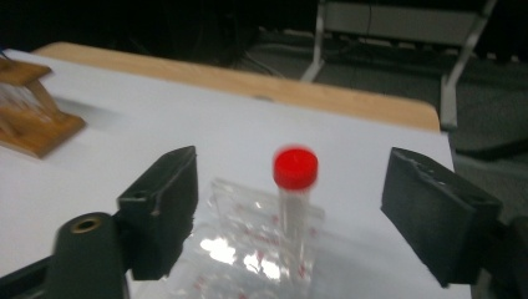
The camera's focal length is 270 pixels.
- The red cap: how wide? Answer in a sentence.
- The real width of the red cap is roughly 19 mm.
